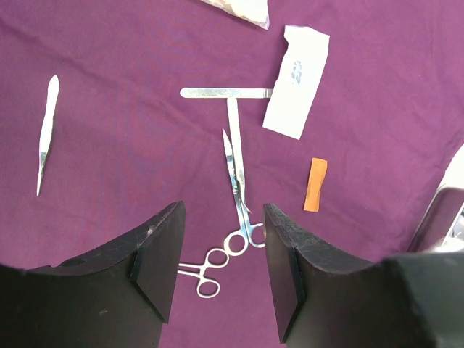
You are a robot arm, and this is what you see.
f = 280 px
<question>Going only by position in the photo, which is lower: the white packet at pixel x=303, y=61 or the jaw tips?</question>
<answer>the jaw tips</answer>
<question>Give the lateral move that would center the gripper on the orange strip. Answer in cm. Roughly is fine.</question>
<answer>right by 10 centimeters</answer>
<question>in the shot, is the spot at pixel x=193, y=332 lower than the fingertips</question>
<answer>yes</answer>
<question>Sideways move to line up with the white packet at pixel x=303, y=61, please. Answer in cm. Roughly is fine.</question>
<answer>right by 8 centimeters</answer>
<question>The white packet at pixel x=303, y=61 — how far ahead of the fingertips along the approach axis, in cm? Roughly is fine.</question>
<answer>19 centimeters</answer>
